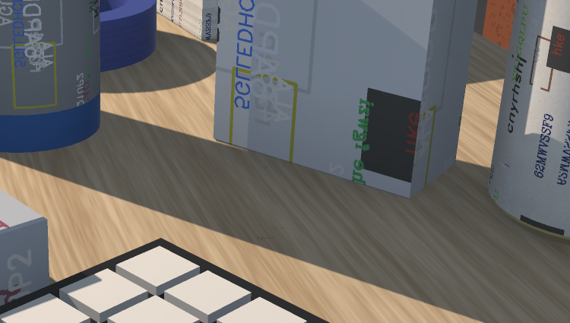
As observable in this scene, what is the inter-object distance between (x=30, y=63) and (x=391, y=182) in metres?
0.137

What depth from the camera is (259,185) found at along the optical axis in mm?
374

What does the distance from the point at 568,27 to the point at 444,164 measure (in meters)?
0.089

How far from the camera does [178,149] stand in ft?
1.312

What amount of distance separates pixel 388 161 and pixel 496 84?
147 millimetres

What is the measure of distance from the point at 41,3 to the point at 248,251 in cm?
12.0

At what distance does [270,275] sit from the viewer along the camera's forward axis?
314mm

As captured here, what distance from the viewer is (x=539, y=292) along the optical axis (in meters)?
0.315

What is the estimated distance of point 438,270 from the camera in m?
0.324

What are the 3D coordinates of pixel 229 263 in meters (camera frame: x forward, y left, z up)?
(0.319, 0.017, -0.031)

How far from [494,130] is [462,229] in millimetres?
101

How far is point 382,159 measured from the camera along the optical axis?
1.217ft

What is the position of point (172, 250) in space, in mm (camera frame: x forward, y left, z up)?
(296, 32, -25)

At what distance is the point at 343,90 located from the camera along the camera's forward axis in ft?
1.217

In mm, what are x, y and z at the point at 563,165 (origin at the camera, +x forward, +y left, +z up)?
(333, -89, -1)

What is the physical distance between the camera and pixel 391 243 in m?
0.338

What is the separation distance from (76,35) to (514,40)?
15.8 cm

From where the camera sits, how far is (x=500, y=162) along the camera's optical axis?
1.168 ft
